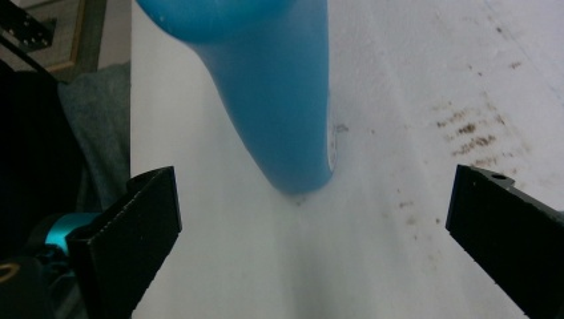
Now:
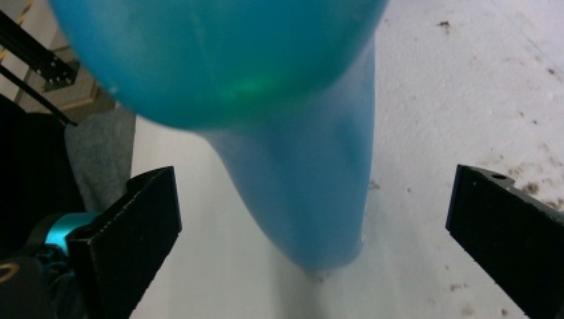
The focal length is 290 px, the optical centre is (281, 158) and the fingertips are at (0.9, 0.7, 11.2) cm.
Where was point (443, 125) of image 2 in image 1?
[405, 77]
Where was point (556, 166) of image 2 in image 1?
[491, 110]
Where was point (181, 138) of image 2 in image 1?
[176, 91]
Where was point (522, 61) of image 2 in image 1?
[476, 21]
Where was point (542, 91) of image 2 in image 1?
[489, 47]
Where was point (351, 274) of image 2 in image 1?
[323, 198]
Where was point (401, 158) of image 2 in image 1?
[367, 106]
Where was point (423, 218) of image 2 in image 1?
[383, 153]
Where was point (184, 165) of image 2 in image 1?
[180, 116]
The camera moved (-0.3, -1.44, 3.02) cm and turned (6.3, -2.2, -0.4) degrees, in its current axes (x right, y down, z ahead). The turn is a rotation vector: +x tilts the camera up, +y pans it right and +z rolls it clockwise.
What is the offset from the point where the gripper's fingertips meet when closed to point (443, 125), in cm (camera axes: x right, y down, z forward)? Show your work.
Same point in image 1: (405, 77)
Lens distortion: small
Corrected for the turn = (405, 77) rotated by (-6.3, 2.2, 0.4) degrees = (416, 110)
Shift in x = 416 − 443 = -27 px
Pixels from centre = 416 − 281 = 135 px
Depth = (focal length × move right − pixels from centre × move ahead) ÷ shift = (290 × (-0.3) − 135 × 3.02) ÷ (-27) = (-87 − 407.7) ÷ (-27) = -494.7 ÷ (-27) = 18.3 cm
Right of the camera = (x − centre x) × depth ÷ focal length = (443 − 281) × 18.3 ÷ 290 = 10.2 cm
Down from the camera = (y − centre y) × depth ÷ focal length = (125 − 158) × 18.3 ÷ 290 = -2.1 cm
Offset = (right, down, depth) − fingertips = (10.2, -2.1, 18.3) − (0.9, 0.7, 11.2) = (9.3, -2.8, 7.1) cm
Between the fingers? no
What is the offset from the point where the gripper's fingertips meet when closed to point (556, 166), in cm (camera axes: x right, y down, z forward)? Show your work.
Same point in image 1: (491, 110)
Lens distortion: small
Corrected for the turn = (491, 110) rotated by (-6.3, 2.2, 0.4) degrees = (506, 143)
Shift in x = 506 − 556 = -50 px
Pixels from centre = 506 − 281 = 225 px
Depth = (focal length × move right − pixels from centre × move ahead) ÷ shift = (290 × (-0.3) − 225 × 3.02) ÷ (-50) = (-87 − 679.5) ÷ (-50) = -766.5 ÷ (-50) = 15.3 cm
Right of the camera = (x − centre x) × depth ÷ focal length = (556 − 281) × 15.3 ÷ 290 = 14.5 cm
Down from the camera = (y − centre y) × depth ÷ focal length = (166 − 158) × 15.3 ÷ 290 = 0.4 cm
Offset = (right, down, depth) − fingertips = (14.5, 0.4, 15.3) − (0.9, 0.7, 11.2) = (13.6, -0.3, 4.1) cm
Between the fingers? no
